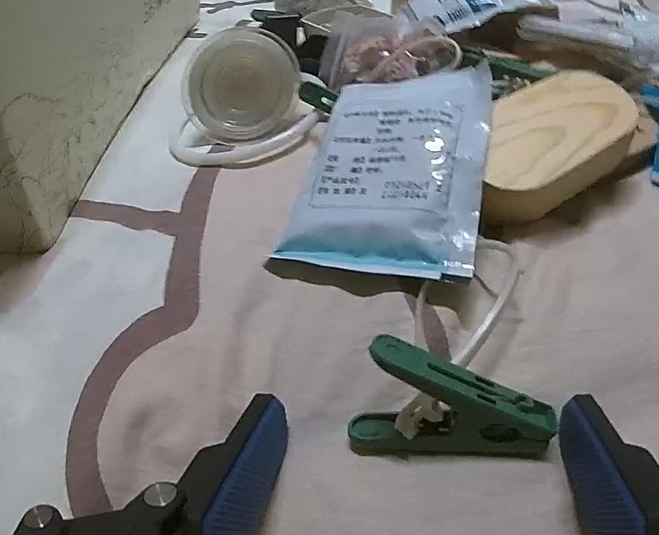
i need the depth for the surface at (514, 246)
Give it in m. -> Somewhere near 0.149 metres.
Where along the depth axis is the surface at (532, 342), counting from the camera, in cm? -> Its depth is about 12.2 centimetres.
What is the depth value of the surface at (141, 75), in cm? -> 25.7 centimetres from the camera.
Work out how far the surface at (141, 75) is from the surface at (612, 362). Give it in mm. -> About 291 millimetres apart.
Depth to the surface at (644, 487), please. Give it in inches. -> Maybe 2.5 inches.
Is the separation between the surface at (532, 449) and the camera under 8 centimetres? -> No.
